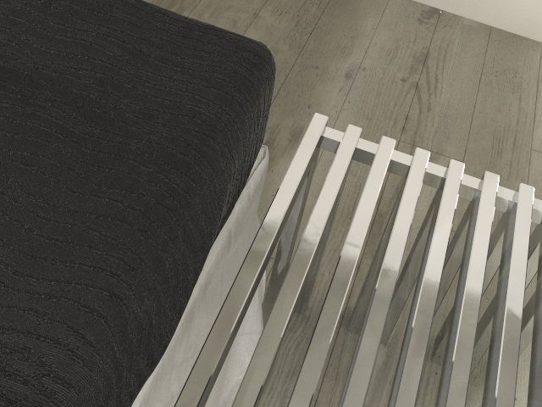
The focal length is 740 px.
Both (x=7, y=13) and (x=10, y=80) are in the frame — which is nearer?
(x=10, y=80)

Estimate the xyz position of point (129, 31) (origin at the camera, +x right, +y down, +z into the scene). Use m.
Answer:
(-0.22, -0.26, 1.14)

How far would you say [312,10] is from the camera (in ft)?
8.85

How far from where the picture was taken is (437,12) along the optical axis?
9.27ft

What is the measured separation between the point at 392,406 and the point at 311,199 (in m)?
1.05

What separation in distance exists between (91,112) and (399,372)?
0.58m

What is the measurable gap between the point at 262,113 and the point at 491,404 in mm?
559

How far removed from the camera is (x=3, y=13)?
1.12 m

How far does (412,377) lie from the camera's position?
107 centimetres

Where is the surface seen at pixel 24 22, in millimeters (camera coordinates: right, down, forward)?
(-366, -270, 1114)

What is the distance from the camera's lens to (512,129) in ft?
7.87

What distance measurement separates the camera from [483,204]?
1333 mm

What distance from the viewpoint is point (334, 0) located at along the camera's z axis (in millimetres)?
2769

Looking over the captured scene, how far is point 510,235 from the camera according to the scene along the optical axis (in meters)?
1.33

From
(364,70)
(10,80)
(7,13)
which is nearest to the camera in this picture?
(10,80)

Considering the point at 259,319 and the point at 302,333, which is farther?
the point at 302,333

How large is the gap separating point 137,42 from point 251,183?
0.33 meters

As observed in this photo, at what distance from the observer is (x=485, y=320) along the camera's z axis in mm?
1634

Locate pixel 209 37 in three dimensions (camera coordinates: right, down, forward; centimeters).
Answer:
(-10, -26, 117)

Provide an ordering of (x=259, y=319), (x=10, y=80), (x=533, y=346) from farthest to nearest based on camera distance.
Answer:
1. (x=259, y=319)
2. (x=533, y=346)
3. (x=10, y=80)

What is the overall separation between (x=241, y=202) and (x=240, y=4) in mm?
1537

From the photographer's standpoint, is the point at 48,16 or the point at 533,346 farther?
the point at 533,346

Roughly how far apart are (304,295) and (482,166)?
0.84 metres
